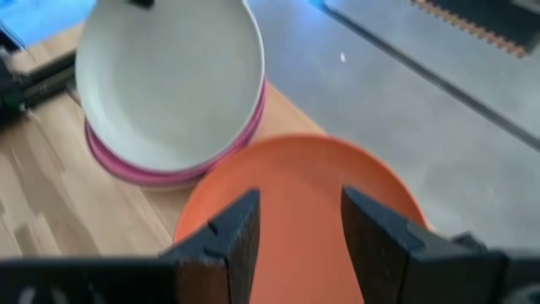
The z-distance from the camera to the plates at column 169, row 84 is three hundred ten millimetres.
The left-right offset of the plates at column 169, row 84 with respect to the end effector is one hundred thirty-one millimetres to the left.
